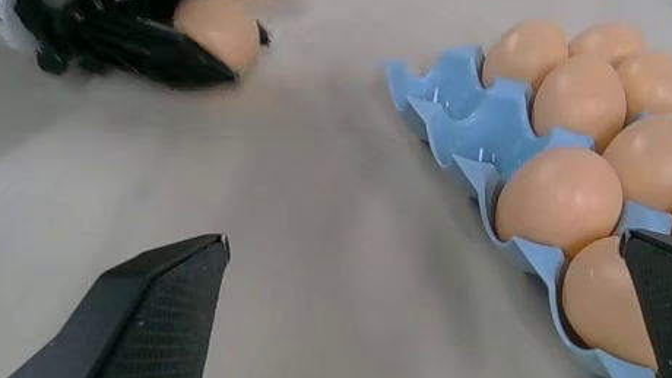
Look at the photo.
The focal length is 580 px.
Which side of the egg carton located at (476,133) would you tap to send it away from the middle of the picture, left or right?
left
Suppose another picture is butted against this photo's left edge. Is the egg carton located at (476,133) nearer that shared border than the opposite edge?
no
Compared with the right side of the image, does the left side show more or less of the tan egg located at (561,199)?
less
